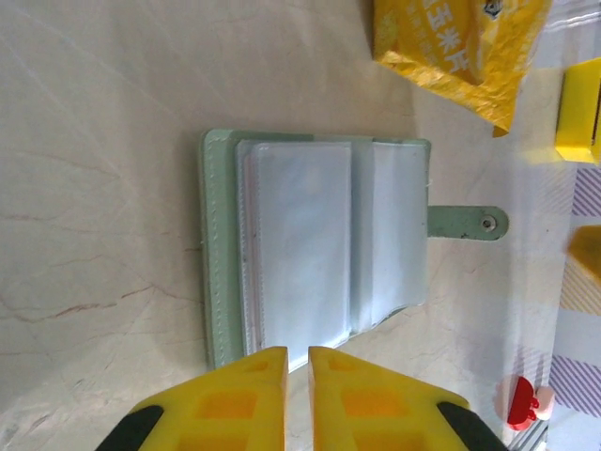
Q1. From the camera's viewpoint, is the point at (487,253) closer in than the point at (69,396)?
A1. No.

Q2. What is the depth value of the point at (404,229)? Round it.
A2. 21 cm.

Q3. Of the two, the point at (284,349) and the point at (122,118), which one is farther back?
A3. The point at (122,118).

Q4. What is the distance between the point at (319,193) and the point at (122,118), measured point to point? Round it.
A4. 8 cm.

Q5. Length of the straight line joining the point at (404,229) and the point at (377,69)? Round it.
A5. 9 cm.

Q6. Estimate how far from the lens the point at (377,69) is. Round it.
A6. 20 cm.

